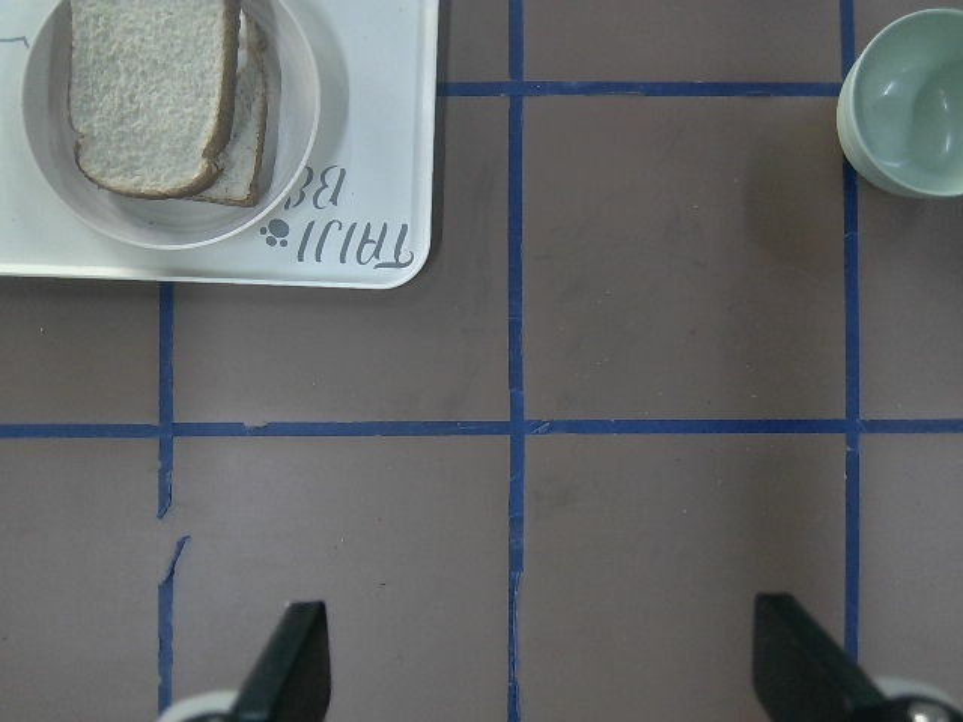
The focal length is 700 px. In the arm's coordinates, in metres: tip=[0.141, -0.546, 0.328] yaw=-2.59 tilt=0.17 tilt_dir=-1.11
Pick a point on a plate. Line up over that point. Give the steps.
Plate: at (148, 224)
Where the gripper would land: (497, 472)
Offset right in the image ≈ -0.239 m
Offset up in the image ≈ 0.179 m
Image right, in the arm's axes = (cos(yaw), sin(yaw)) = (cos(-2.59), sin(-2.59)) = (-0.852, -0.524)
Image up, in the arm's axes = (-sin(yaw), cos(yaw)) = (0.524, -0.852)
Move = offset right × image right + offset up × image up = -0.239 × (-0.852, -0.524) + 0.179 × (0.524, -0.852) = (0.297, -0.027) m
New position = tip + move = (0.141, -0.546) + (0.297, -0.027) = (0.438, -0.573) m
Length of the move = √(0.297² + (-0.027)²) = 0.298 m
Lined up before moving (within 0.02 m)? 0.298 ≥ 0.02, so no
